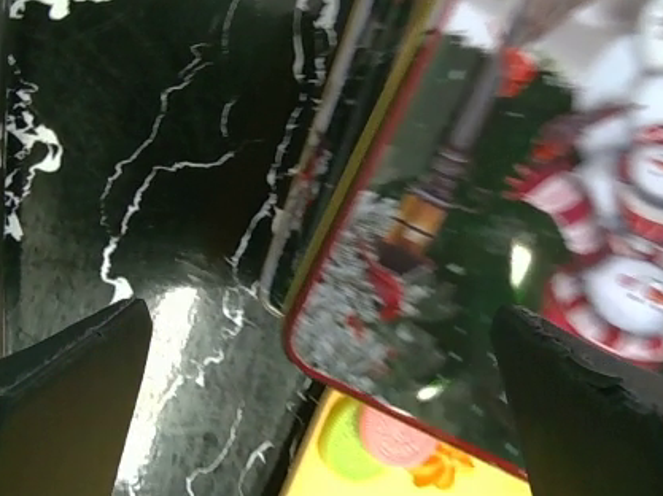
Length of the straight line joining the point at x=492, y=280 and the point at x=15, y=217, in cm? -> About 17.6 centimetres, straight-line.
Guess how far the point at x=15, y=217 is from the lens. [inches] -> The point at x=15, y=217 sits about 9.2 inches away.
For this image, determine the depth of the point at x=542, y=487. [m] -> About 0.120 metres from the camera.
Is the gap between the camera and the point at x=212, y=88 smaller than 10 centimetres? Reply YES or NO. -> NO
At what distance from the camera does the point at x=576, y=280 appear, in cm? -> 17.8 centimetres, roughly.
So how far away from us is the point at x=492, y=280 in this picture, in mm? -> Close to 179 millimetres.
